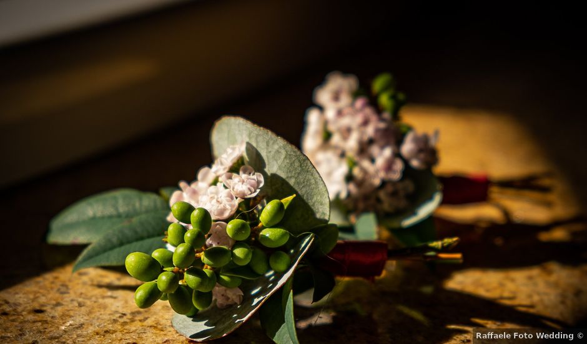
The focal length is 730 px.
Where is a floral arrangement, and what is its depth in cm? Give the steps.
Pixel: (370, 155)
Edge pixels: (328, 75), (408, 226)
Size in pixels = √((408 - 328)² + (226 - 75)²) = 171 px
Physical size ≈ 7.4 cm
Depth = focal length × physical size / size in pixels = 730 × 7.4 / 171 = 31.6 cm
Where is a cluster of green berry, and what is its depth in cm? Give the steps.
Pixel: (213, 261)
Edge pixels: (135, 291), (284, 229)
Size in pixels = √((284 - 135)² + (291 - 229)²) = 161 px
Physical size ≈ 5.2 cm
Depth = focal length × physical size / size in pixels = 730 × 5.2 / 161 = 23.6 cm
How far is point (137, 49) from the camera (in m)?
0.394
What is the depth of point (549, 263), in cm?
32.0
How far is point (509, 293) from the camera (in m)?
0.296
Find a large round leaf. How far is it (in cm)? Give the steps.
Pixel: (278, 170)
Edge pixels: (221, 117), (326, 220)
Size in pixels = √((326 - 221)² + (220 - 117)²) = 147 px
Physical size ≈ 5.1 cm
Depth = focal length × physical size / size in pixels = 730 × 5.1 / 147 = 25.3 cm
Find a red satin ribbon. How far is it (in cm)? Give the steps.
Pixel: (356, 258)
Edge pixels: (320, 262), (386, 256)
Size in pixels = √((386 - 320)² + (262 - 256)²) = 66 px
Physical size ≈ 2.5 cm
Depth = focal length × physical size / size in pixels = 730 × 2.5 / 66 = 27.7 cm
